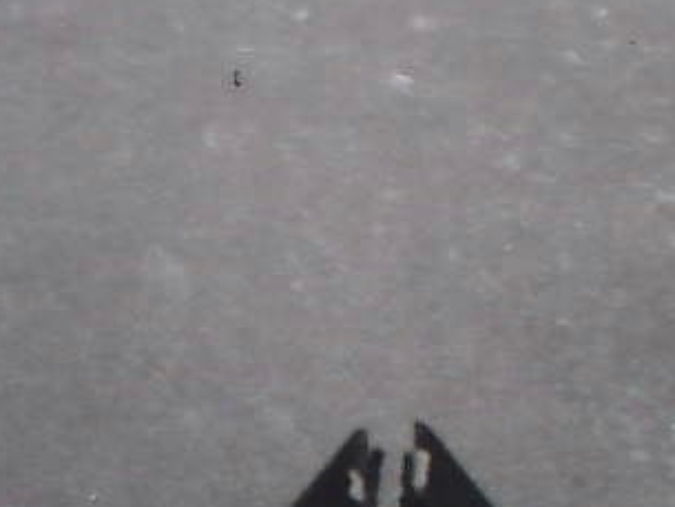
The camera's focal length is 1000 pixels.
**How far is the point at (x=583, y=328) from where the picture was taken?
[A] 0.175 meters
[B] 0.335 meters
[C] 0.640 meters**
B

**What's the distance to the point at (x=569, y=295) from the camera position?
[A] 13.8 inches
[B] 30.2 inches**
A

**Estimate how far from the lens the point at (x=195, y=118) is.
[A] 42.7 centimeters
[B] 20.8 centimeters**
A

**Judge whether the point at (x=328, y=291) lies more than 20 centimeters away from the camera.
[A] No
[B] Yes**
B

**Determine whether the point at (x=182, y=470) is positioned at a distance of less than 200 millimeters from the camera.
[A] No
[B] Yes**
A

